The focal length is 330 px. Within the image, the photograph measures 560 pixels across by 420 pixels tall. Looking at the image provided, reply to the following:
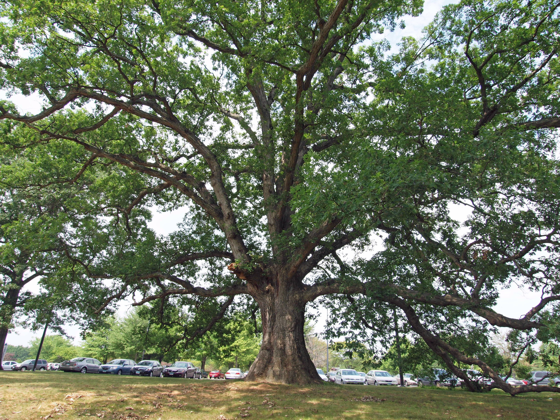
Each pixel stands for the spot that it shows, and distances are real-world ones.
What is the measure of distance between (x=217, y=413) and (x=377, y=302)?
5.45 meters

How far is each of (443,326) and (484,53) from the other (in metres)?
9.16

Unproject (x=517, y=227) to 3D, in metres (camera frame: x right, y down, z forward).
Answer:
(5.75, 0.43, 8.02)

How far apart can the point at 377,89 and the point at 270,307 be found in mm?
8334

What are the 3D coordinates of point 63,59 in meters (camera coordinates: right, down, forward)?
(-6.78, -4.73, 10.41)

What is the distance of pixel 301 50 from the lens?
10.6 meters

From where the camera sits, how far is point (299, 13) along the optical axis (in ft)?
30.5

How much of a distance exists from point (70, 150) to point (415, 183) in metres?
12.5

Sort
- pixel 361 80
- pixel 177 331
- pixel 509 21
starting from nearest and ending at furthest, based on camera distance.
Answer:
pixel 509 21 < pixel 361 80 < pixel 177 331

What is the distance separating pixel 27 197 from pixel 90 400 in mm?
13599

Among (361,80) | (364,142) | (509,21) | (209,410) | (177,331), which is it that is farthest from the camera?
(177,331)

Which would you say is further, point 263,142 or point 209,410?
point 263,142

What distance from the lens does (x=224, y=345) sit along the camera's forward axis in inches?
596

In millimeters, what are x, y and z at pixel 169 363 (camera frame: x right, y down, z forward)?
(-13991, 19383, 41938)

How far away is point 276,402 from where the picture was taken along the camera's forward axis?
23.3 ft

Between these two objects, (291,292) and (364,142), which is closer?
(364,142)

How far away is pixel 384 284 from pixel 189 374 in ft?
60.8

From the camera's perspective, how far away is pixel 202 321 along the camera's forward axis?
47.8 feet

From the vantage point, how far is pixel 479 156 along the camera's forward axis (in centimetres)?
714

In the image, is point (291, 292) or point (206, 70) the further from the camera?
point (206, 70)

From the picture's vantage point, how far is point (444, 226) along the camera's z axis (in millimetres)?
10891

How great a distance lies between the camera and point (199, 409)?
6578 mm

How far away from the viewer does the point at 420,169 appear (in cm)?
718
